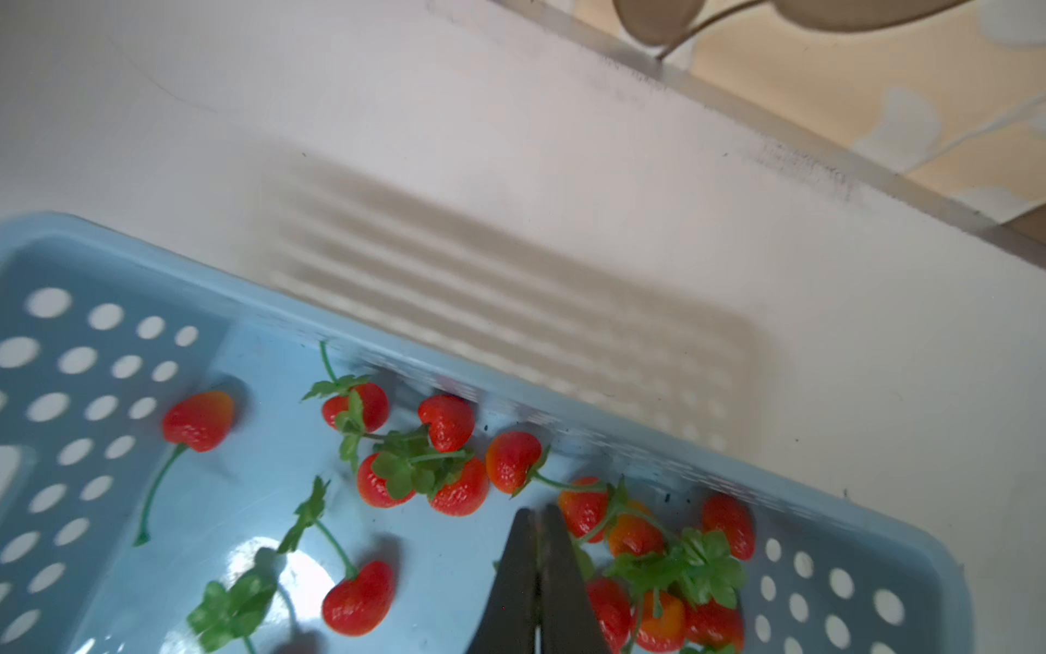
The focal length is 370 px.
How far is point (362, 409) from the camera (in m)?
0.152
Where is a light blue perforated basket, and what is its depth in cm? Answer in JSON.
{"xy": [128, 328], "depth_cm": 12.9}
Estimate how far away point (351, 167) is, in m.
0.205
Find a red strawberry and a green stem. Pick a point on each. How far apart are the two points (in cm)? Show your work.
Red strawberry: pixel (444, 412), depth ≈ 16.3 cm
Green stem: pixel (350, 568), depth ≈ 15.5 cm
Difference in the image plane ≈ 7.1 cm
Depth difference = 16.3 - 15.5 = 0.8 cm
Distance = √(difference in the image plane² + depth difference²) = √(7.1² + 0.8²) = 7.1 cm
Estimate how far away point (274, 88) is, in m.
0.210
